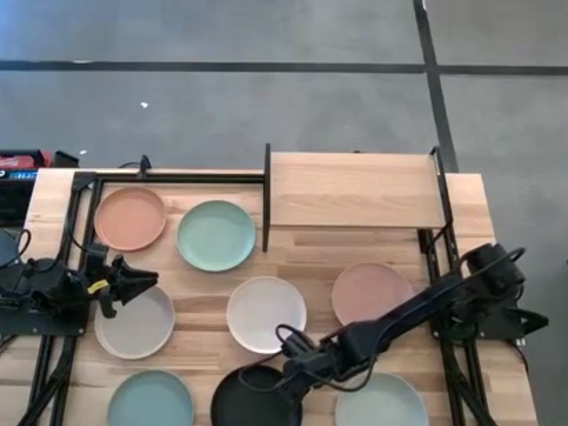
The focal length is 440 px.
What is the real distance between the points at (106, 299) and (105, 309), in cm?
2.0
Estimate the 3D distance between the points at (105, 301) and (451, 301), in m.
0.575
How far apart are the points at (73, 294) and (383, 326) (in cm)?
57.4
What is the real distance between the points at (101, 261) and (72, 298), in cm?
9.7
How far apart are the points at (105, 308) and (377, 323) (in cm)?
47.6
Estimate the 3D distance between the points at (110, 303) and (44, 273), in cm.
12.7
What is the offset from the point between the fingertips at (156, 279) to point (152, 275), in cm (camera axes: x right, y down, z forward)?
-1.0, -0.8, 0.8
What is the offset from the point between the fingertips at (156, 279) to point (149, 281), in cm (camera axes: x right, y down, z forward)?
-0.9, 0.4, -2.0
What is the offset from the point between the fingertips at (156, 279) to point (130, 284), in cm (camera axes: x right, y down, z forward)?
-4.3, 0.8, -3.4
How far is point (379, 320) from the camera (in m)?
0.730
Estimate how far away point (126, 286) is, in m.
0.854
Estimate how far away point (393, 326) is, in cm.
71.5
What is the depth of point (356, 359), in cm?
74.4
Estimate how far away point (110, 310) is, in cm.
79.5
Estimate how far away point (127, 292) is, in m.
0.860
